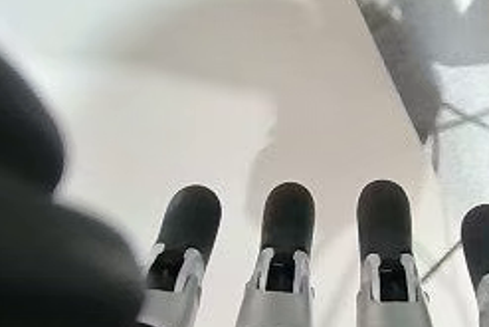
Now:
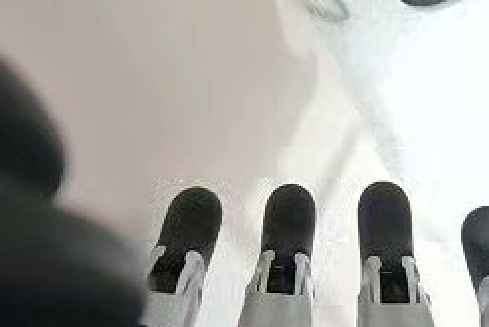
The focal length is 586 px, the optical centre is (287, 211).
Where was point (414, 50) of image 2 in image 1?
out of view
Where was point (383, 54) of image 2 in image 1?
out of view
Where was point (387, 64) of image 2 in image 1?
out of view
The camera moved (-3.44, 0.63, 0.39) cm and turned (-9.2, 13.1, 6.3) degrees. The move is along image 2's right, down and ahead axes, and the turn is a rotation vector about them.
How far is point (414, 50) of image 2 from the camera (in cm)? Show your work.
Match in image 1: out of view, so can't triangulate
Estimated depth ≈ 51.8 cm
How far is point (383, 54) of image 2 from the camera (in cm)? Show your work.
Match in image 1: out of view, so can't triangulate
Estimated depth ≈ 52.2 cm
